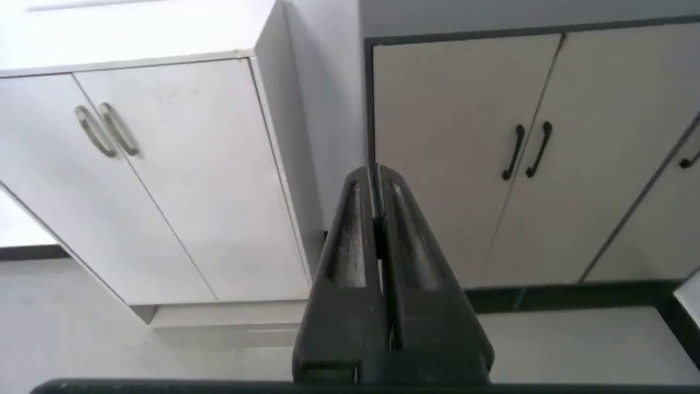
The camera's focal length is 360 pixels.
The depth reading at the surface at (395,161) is 63.3 centimetres.
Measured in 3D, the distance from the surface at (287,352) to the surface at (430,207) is 58.6 centimetres.
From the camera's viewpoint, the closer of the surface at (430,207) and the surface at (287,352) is the surface at (430,207).
